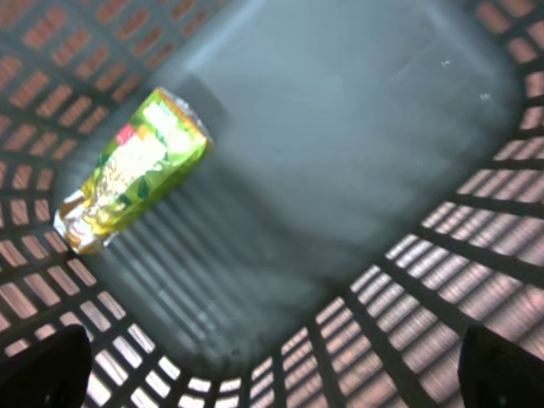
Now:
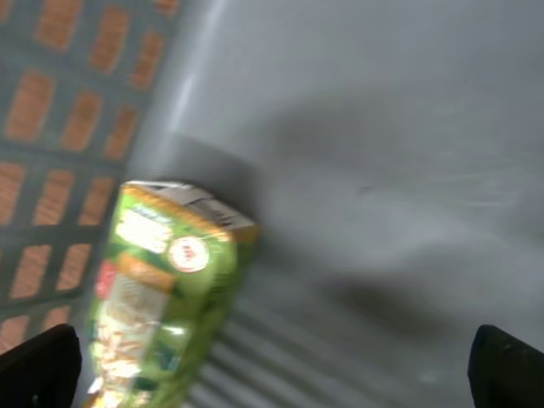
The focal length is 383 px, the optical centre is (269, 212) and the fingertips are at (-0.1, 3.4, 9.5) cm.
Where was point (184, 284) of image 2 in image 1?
[171, 156]
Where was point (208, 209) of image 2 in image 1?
[196, 123]
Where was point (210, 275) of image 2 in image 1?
[186, 157]
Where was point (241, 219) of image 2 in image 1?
[208, 136]
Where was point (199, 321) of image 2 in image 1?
[168, 179]
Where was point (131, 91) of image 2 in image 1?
[179, 37]
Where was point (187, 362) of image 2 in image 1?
[151, 198]
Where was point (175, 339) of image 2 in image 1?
[152, 182]
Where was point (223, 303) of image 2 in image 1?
[181, 177]
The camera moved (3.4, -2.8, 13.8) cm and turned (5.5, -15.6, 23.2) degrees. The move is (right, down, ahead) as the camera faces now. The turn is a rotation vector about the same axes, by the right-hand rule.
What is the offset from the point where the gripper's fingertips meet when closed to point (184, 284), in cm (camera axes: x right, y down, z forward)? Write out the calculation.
In image 1: (171, 156)
Lens distortion: small
With the camera's turn undone = (171, 156) rotated by (-5.5, 15.6, -23.2) degrees = (269, 215)
Disparity in x = 269 - 184 = 85 px
Pixels from centre = 269 - 269 = 0 px
Depth = (focal length * move right - pixels from centre * move ahead) / disparity = (383 * 3.4 - 0 * 13.8) / 85 = (1302.2 - 0) / 85 = 1302.2 / 85 = 15.3 cm
Right of the camera = (x - centre x) * depth / focal length = (184 - 269) * 15.3 / 383 = -3.4 cm
Down from the camera = (y - centre y) * depth / focal length = (284 - 212) * 15.3 / 383 = 2.9 cm
Offset = (right, down, depth) - fingertips = (-3.4, 2.9, 15.3) - (-0.1, 3.4, 9.5) = (-3.3, -0.5, 5.8) cm
Is that point where the fingertips would close? no
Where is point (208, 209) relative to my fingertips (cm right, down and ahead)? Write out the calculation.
In image 1: (196, 123)
Lens distortion: small
With the camera's turn undone = (196, 123) rotated by (-5.5, 15.6, -23.2) degrees = (278, 176)
Disparity in x = 278 - 208 = 70 px
Pixels from centre = 278 - 269 = 9 px
Depth = (focal length * move right - pixels from centre * move ahead) / disparity = (383 * 3.4 - 9 * 13.8) / 70 = (1302.2 - 124.2) / 70 = 1178 / 70 = 16.8 cm
Right of the camera = (x - centre x) * depth / focal length = (208 - 269) * 16.8 / 383 = -2.7 cm
Down from the camera = (y - centre y) * depth / focal length = (209 - 212) * 16.8 / 383 = -0.1 cm
Offset = (right, down, depth) - fingertips = (-2.7, -0.1, 16.8) - (-0.1, 3.4, 9.5) = (-2.6, -3.5, 7.3) cm
Is that point where the fingertips would close? no
